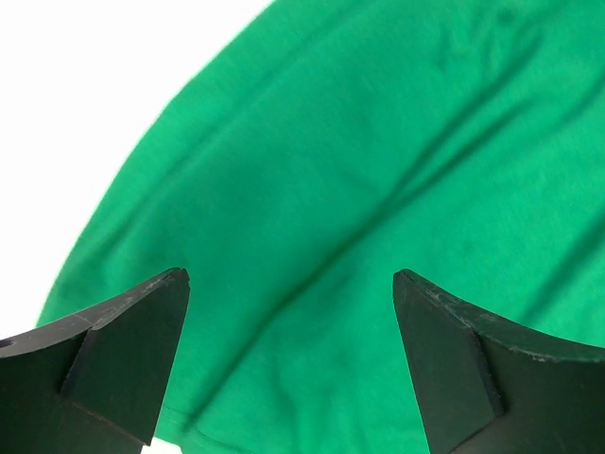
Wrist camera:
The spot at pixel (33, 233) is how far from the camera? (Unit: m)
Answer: Looks like 0.182m.
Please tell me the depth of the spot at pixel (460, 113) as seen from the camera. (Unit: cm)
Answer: The camera is 17.7cm from the spot at pixel (460, 113).
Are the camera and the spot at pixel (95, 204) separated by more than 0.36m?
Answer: No.
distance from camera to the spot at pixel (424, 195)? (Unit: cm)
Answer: Maybe 18.6cm.
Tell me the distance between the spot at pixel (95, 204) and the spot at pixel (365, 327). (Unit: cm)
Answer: That's roughly 15.2cm.
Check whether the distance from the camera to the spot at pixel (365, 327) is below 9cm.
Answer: No.
